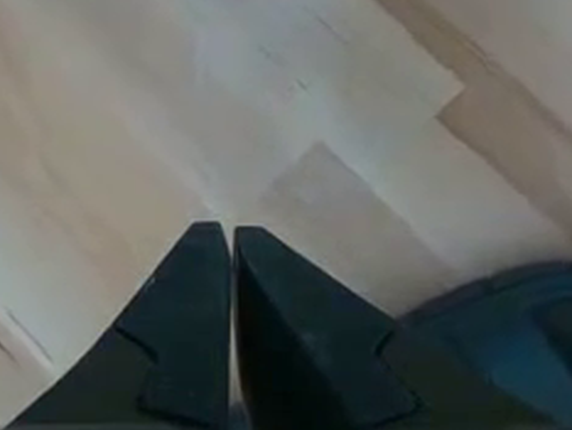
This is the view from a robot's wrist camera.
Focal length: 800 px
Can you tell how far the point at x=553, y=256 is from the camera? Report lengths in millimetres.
261 millimetres

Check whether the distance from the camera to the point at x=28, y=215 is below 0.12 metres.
Nope

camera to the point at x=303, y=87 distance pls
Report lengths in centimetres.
25.7 centimetres

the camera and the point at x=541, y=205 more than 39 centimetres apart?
Nope

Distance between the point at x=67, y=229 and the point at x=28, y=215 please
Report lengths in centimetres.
1.6 centimetres

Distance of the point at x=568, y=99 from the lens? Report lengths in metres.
0.248 metres

